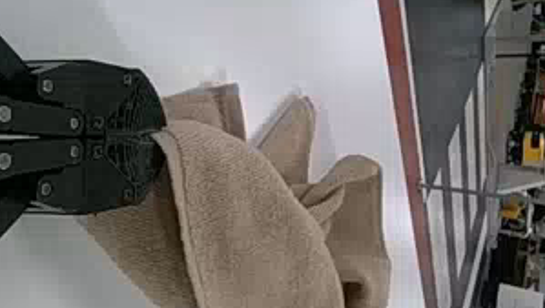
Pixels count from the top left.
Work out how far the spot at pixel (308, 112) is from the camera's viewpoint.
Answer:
365 millimetres
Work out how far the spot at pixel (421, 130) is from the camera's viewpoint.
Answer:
3535 millimetres
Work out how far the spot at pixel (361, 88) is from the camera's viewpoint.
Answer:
474 millimetres
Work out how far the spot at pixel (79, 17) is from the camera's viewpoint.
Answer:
202 millimetres
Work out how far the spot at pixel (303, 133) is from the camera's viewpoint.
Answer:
356 millimetres
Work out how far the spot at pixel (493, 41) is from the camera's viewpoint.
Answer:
6130 millimetres
